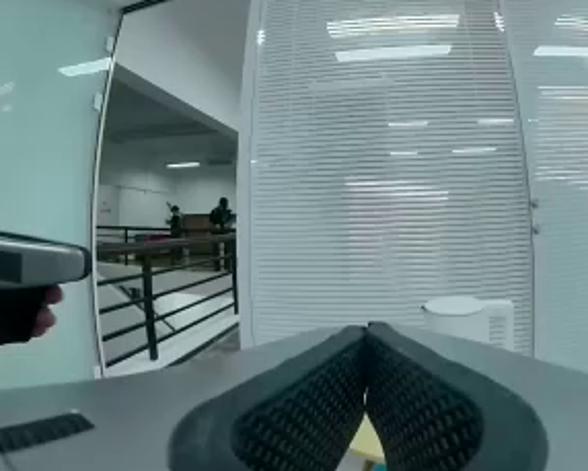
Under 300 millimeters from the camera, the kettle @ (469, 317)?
Nope

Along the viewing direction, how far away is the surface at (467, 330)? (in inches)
The surface at (467, 330) sits about 23.4 inches away.

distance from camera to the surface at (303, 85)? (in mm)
That's 1225 millimeters.

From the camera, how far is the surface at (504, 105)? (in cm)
Roughly 95.1 centimeters from the viewpoint.

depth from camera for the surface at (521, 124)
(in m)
I'd say 0.928 meters.

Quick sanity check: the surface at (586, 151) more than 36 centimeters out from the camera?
Yep

